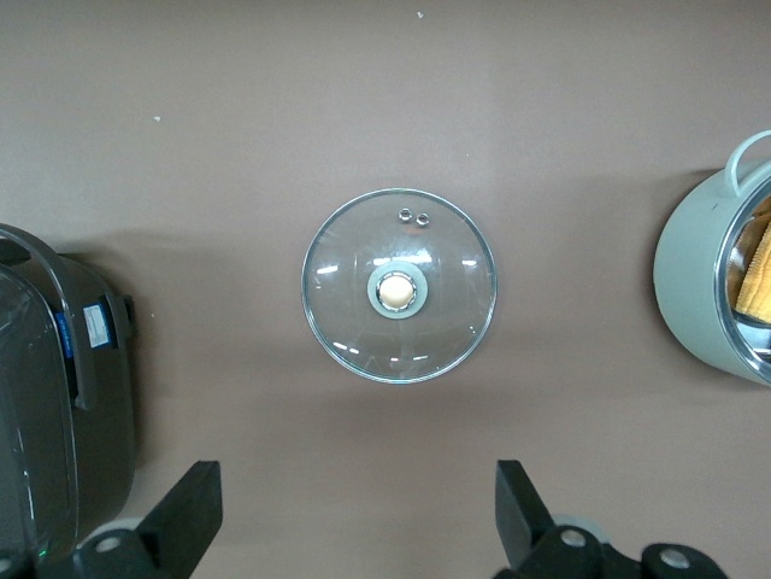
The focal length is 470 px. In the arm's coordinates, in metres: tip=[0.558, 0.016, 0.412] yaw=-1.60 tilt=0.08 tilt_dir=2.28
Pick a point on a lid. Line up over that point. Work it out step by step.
Lid: at (399, 286)
Where the gripper would land: (399, 304)
Offset right in the image ≈ 0.000 m
Offset up in the image ≈ 0.021 m
Image right, in the arm's axes = (cos(yaw), sin(yaw)) = (cos(-1.60), sin(-1.60)) = (-0.029, -1.000)
Image up, in the arm's axes = (-sin(yaw), cos(yaw)) = (1.000, -0.029)
Move = offset right · image right + offset up · image up = 0.000 · (-0.029, -1.000) + 0.021 · (1.000, -0.029) = (0.021, -0.001) m
Goal = tip + move = (0.558, 0.016) + (0.021, -0.001) = (0.579, 0.015) m
Length of the move = √(0.021² + (-0.001)²) = 0.021 m
Lined up before the move (within 0.02 m)? 0.021 ≥ 0.02, so no
